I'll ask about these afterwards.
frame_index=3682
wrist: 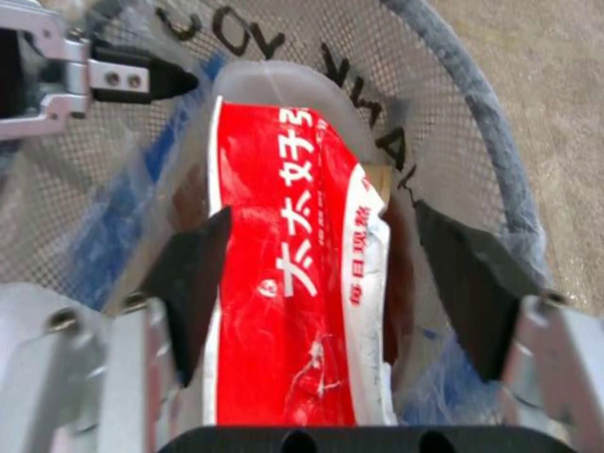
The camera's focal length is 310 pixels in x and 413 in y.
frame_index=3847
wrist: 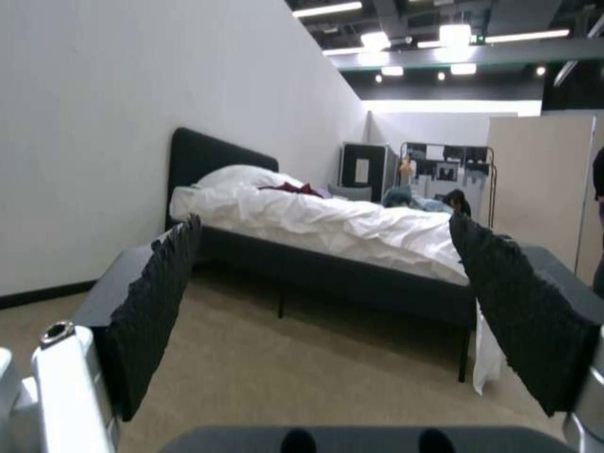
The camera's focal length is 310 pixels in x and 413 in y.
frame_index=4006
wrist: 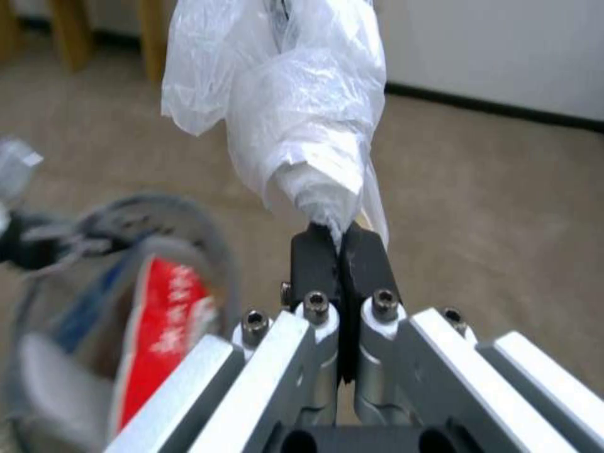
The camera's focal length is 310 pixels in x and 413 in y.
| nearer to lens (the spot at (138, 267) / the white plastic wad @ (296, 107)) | white plastic wad @ (296, 107) |
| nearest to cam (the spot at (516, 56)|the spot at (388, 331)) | spot at (388, 331) |
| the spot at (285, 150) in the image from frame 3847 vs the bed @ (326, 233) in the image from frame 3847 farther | spot at (285, 150) in the image from frame 3847 |
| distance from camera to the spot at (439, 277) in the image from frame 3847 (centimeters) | 142.1 |
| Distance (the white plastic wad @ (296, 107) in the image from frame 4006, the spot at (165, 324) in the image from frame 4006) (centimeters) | 33.4 |
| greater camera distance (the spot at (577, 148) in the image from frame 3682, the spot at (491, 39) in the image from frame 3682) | spot at (491, 39) in the image from frame 3682 |
